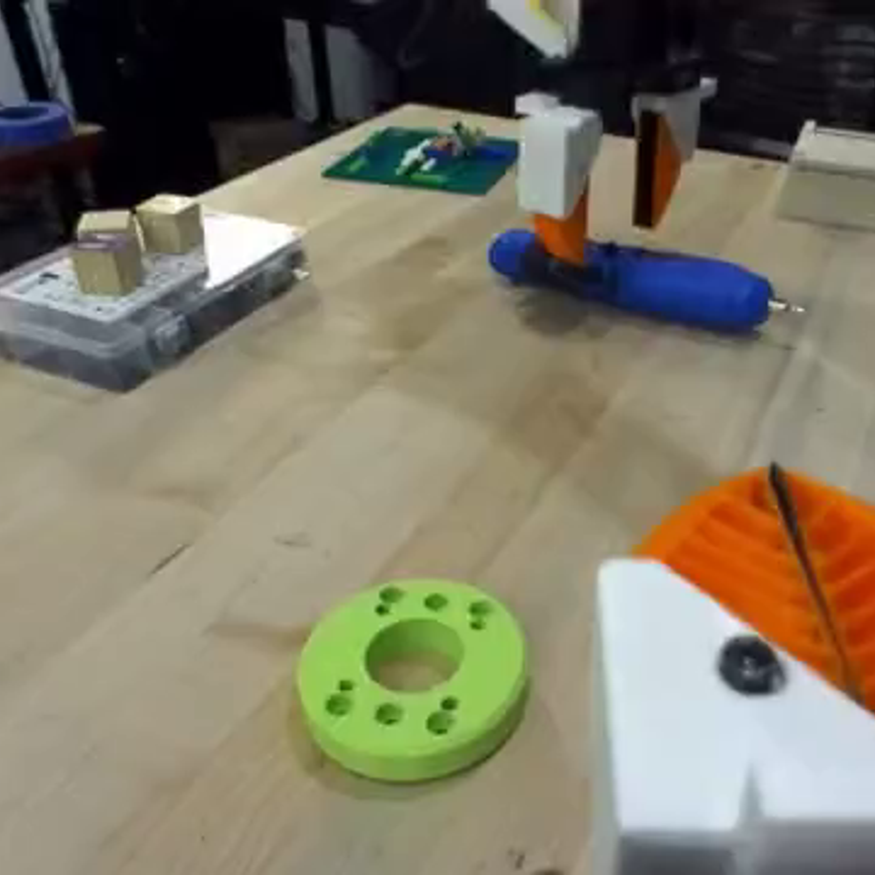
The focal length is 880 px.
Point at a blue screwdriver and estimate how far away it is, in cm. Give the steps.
Pixel: (691, 290)
Edges: (489, 253), (800, 310)
Span in pixels = sqrt((800 - 489)**2 + (310 - 253)**2) = 316 px
True span ~ 23.3 cm
Distance from the camera = focal length * true span / span in pixels = 880 * 23.3 / 316 = 64.9 cm
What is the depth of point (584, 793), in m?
0.32
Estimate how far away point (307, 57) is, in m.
2.84
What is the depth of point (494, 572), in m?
0.41
